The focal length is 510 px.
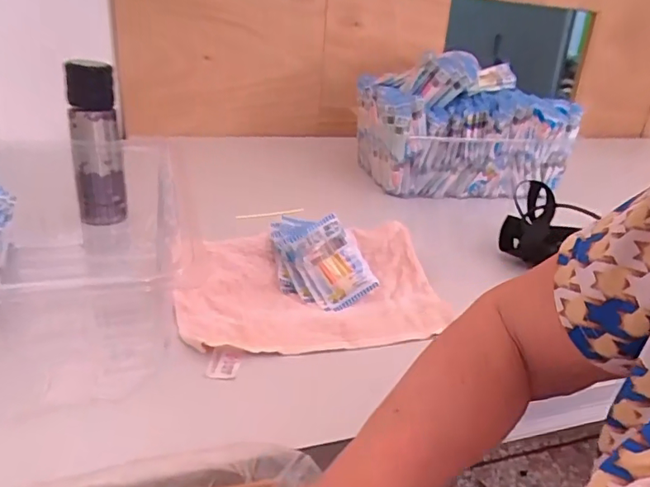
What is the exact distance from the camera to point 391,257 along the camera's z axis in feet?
2.228

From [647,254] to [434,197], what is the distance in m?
0.783

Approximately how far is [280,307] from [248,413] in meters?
0.144

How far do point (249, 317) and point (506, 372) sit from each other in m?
0.314

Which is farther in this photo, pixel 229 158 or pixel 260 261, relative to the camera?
pixel 229 158

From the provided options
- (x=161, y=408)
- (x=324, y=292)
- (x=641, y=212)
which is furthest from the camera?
(x=324, y=292)

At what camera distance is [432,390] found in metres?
0.299

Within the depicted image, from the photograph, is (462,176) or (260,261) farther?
(462,176)

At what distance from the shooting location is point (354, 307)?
0.596 meters

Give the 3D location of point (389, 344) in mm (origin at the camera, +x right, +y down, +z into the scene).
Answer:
(69, 107, 537)

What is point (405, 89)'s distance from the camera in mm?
1024

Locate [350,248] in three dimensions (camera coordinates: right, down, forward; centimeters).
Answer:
(3.1, 0.6, 61.0)

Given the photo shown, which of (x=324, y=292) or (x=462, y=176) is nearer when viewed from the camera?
(x=324, y=292)

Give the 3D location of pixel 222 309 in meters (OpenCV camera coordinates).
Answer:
(-0.115, 0.075, 0.575)

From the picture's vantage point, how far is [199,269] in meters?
0.596

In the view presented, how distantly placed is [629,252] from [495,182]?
2.648 feet

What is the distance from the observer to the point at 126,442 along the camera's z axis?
446 mm

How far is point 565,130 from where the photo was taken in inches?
38.46

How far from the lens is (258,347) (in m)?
0.513

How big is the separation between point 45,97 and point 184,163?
39.0 cm

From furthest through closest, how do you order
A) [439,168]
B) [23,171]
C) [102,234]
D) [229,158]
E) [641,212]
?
[229,158]
[23,171]
[439,168]
[102,234]
[641,212]

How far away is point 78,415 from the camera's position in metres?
0.451

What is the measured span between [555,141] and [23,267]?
928 millimetres
